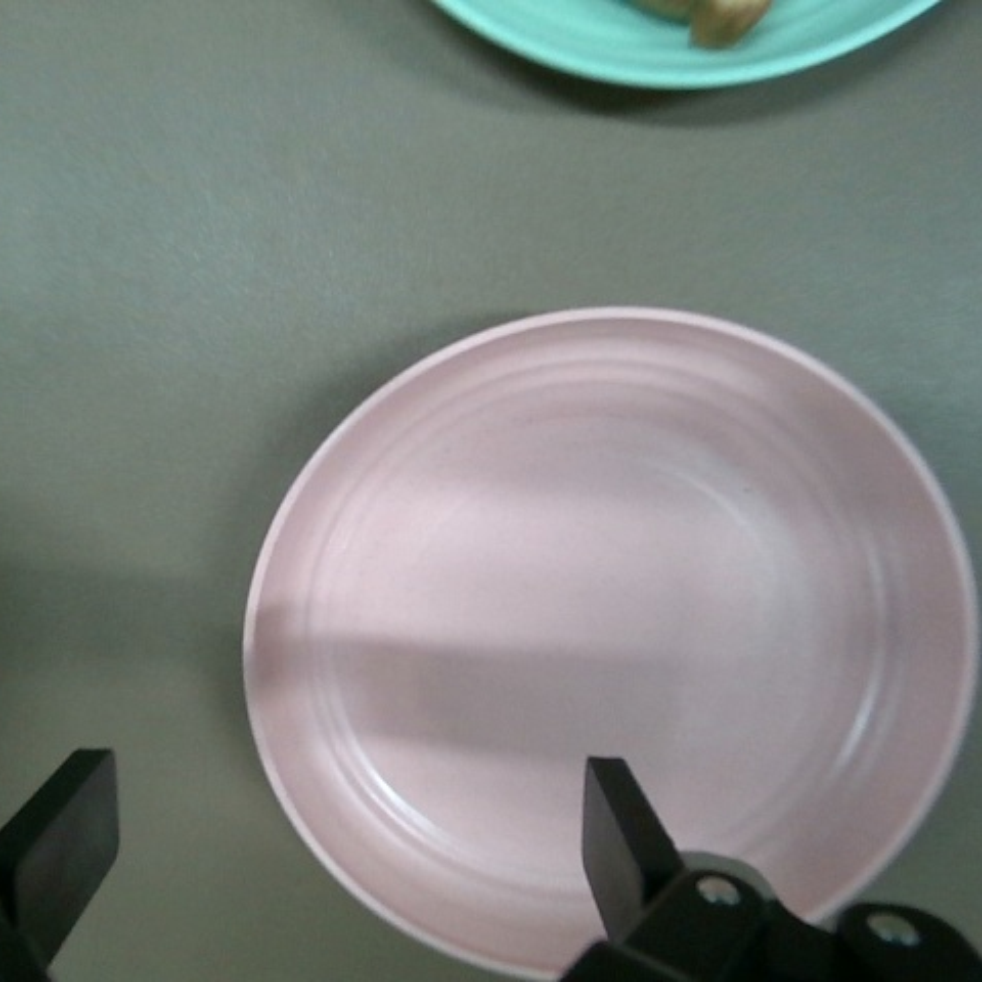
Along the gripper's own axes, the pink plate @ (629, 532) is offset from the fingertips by 78 millimetres to the right, 46 millimetres up and 76 millimetres forward.
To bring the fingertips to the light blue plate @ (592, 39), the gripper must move 58 millimetres to the right, 175 millimetres up and 50 millimetres forward.
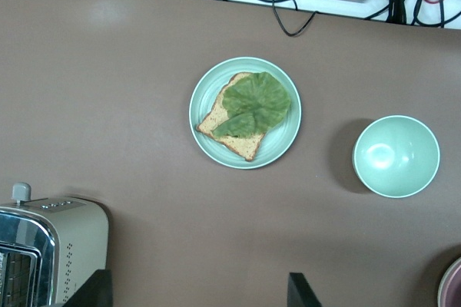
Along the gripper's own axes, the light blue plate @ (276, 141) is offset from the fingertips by 114 millimetres to the right, 91 millimetres up and 383 millimetres forward.
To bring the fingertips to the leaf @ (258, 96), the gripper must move 79 millimetres to the right, 170 millimetres up and 374 millimetres forward.
